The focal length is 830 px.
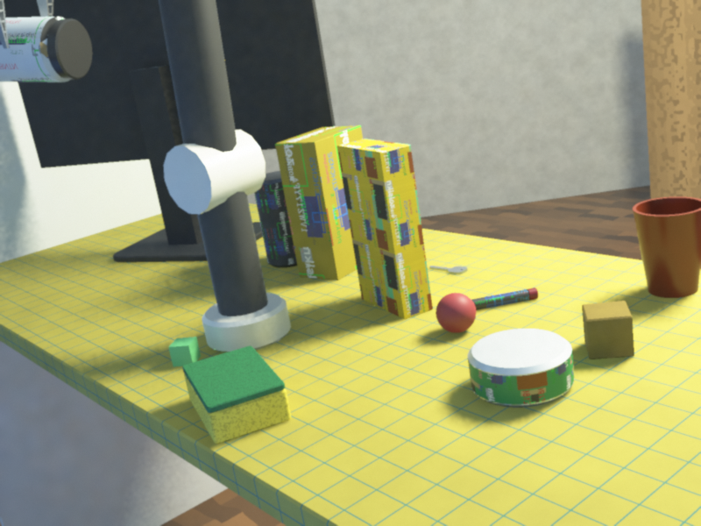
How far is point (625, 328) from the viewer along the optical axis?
70.9 cm

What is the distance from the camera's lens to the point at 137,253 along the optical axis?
4.225 ft

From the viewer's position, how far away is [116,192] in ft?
5.028

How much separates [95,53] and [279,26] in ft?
1.067

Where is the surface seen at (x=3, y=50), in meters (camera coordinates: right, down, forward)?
(-0.397, -0.243, 0.951)

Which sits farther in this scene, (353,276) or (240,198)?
(353,276)

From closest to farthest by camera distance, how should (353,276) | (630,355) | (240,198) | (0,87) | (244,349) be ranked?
1. (630,355)
2. (244,349)
3. (240,198)
4. (353,276)
5. (0,87)

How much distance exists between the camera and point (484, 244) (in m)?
1.089

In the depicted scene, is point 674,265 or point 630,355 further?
point 674,265

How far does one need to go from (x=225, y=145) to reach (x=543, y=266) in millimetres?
398

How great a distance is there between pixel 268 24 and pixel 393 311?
1.566ft

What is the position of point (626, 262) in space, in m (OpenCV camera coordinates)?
(0.311, 0.000, 0.940)

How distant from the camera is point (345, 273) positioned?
1051mm

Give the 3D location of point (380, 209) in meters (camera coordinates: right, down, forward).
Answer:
(0.031, -0.055, 0.859)

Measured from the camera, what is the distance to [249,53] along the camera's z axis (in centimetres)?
116.7

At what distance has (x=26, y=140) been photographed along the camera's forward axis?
4.653 ft

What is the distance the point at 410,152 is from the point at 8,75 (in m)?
0.491

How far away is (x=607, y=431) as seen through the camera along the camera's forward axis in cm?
61.0

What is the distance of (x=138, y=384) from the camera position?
829 mm

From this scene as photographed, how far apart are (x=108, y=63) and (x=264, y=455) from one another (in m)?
0.824

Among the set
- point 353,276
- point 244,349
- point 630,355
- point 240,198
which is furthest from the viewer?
point 353,276

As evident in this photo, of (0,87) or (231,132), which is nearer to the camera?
(231,132)

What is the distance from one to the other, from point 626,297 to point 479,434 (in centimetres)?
29.3
